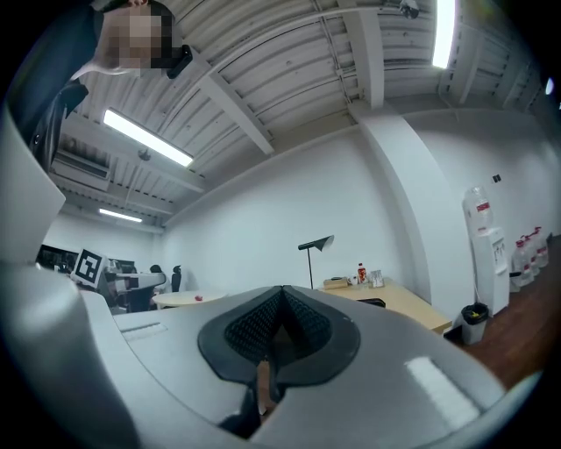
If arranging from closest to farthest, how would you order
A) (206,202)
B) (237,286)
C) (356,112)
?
(356,112) → (237,286) → (206,202)

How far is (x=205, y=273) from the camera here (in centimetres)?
223.2

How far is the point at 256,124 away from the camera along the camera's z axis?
152.4 cm

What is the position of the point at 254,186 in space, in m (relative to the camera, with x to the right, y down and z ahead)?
(-0.468, -0.562, 2.076)

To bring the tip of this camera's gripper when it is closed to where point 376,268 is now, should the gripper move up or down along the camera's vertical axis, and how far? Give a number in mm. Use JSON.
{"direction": "down", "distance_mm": 441}

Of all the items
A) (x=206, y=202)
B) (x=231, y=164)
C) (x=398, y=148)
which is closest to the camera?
(x=398, y=148)

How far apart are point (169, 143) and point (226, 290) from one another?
2.231 m

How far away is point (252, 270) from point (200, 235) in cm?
154.9

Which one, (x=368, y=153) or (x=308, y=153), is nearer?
(x=368, y=153)

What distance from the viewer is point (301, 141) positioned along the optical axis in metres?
1.760

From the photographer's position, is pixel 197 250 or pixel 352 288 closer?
pixel 352 288

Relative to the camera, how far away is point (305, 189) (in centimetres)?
168.2

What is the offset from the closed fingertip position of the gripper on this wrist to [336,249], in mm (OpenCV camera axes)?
(588, 262, 1279)

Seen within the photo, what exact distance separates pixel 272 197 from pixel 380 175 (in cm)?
143.8

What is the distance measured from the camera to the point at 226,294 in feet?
5.126

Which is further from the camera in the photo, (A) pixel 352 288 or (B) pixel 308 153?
(B) pixel 308 153

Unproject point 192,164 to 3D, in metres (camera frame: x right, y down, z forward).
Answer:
(-1.799, -1.117, 2.191)

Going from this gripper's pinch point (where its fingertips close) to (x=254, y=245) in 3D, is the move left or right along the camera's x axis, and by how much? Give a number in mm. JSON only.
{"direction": "left", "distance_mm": 408}

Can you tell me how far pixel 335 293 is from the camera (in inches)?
40.33

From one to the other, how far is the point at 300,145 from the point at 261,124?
25.97 inches

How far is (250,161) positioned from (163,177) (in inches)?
82.10

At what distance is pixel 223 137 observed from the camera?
1798 mm

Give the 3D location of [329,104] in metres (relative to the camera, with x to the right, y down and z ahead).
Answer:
(0.663, -1.691, 1.497)

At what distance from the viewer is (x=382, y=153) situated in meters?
1.141

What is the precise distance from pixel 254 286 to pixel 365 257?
4.779 feet

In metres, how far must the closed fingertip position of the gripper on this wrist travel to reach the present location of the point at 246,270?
1.930

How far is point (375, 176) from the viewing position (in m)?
1.323
